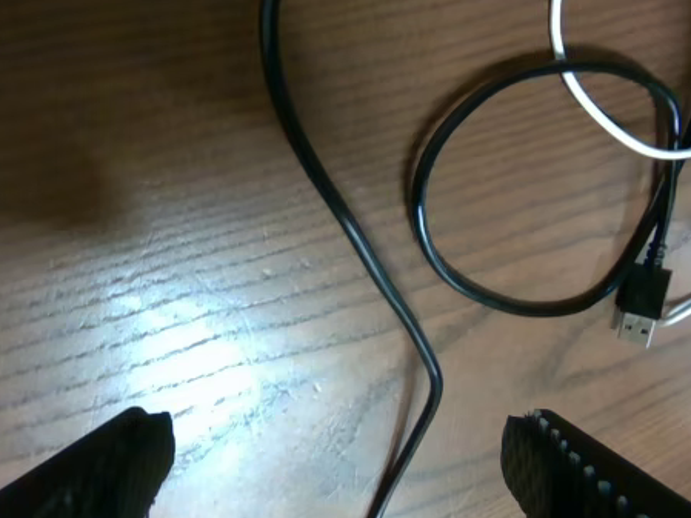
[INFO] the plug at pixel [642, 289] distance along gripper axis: 4.4 in
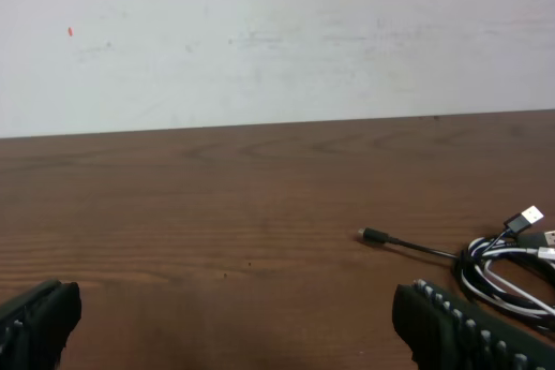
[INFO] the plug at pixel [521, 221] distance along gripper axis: 7.6 in
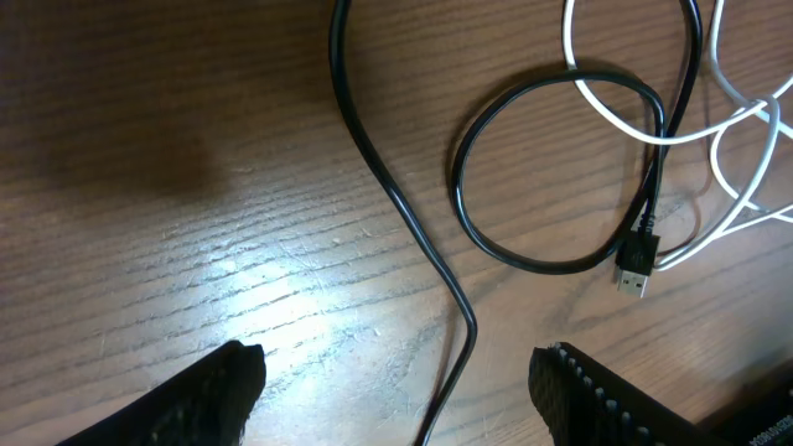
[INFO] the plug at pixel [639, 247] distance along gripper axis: 4.4 in
